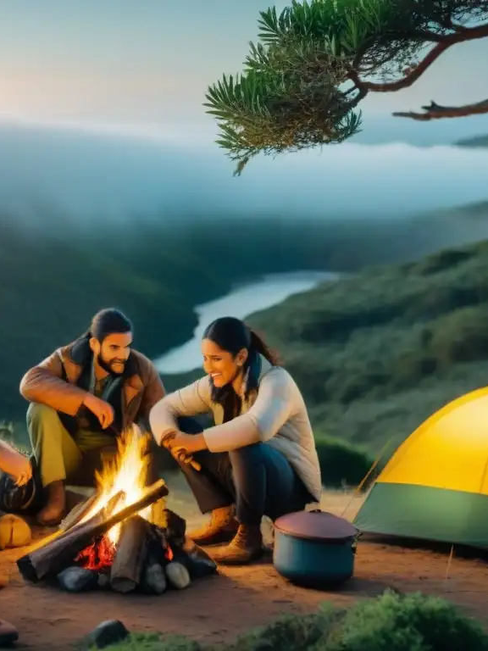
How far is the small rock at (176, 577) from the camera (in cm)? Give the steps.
Endpoints: (177, 561), (177, 589)
True span ≈ 13.1 cm
Apparent span = 589 - 561 = 28 px
Focal length ≈ 1010 px
Distance = focal length · true span / apparent span = 1010 · 13.1 / 28 = 472.5 cm
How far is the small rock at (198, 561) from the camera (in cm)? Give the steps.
Endpoints: (183, 542), (214, 574)
True span ≈ 22.0 cm
Apparent span = √((214 - 183)² + (574 - 542)²) = 45 px
Distance = focal length · true span / apparent span = 1010 · 22.0 / 45 = 493.8 cm
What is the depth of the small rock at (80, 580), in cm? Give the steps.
Endpoints: (56, 578), (98, 578)
True span ≈ 19.6 cm
Apparent span = 98 - 56 = 42 px
Distance = focal length · true span / apparent span = 1010 · 19.6 / 42 = 471.3 cm
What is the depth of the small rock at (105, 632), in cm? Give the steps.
Endpoints: (87, 643), (127, 628)
True span ≈ 16.3 cm
Apparent span = √((127 - 87)² + (643 - 628)²) = 43 px
Distance = focal length · true span / apparent span = 1010 · 16.3 / 43 = 382.9 cm
